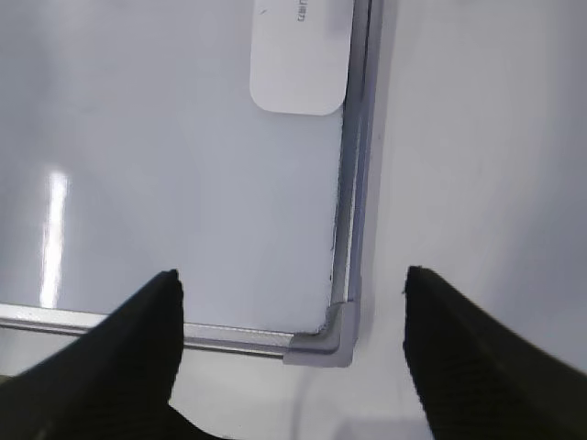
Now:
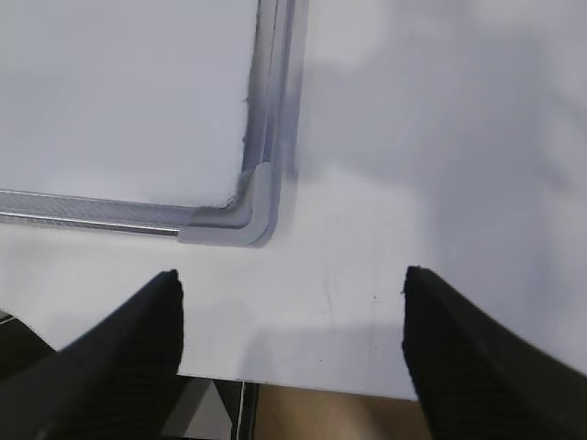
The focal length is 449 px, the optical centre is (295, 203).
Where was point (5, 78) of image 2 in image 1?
[141, 226]
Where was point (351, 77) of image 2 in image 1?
[421, 214]
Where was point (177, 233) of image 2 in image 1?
[282, 356]
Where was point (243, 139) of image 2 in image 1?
[330, 278]
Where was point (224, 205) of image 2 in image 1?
[316, 332]
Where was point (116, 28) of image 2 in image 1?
[222, 180]
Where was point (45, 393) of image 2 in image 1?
on the gripper
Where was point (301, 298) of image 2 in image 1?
[378, 398]
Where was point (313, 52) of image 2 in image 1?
[387, 193]
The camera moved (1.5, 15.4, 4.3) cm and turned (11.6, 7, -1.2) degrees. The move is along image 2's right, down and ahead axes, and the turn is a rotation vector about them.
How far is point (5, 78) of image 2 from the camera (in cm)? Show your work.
In image 1: (141, 226)
Lens distortion: small
Without the rotation = (141, 226) rotated by (-11.6, -7, 1.2) degrees = (69, 319)
Parallax in y = 319 − 78 = 241 px
Pixels from centre = 319 − 203 = 116 px
Depth = (focal length × move down − pixels from centre × move ahead) / parallax = (449 × 15.4 − 116 × 4.3) / 241 = (6914.6 − 498.8) / 241 = 6415.8 / 241 = 26.6 cm
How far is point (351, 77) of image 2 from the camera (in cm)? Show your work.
In image 1: (421, 214)
Lens distortion: small
Without the rotation = (421, 214) rotated by (-11.6, -7, 1.2) degrees = (365, 307)
Parallax in y = 307 − 77 = 230 px
Pixels from centre = 307 − 203 = 104 px
Depth = (focal length × move down − pixels from centre × move ahead) / parallax = (449 × 15.4 − 104 × 4.3) / 230 = (6914.6 − 447.2) / 230 = 6467.4 / 230 = 28.1 cm
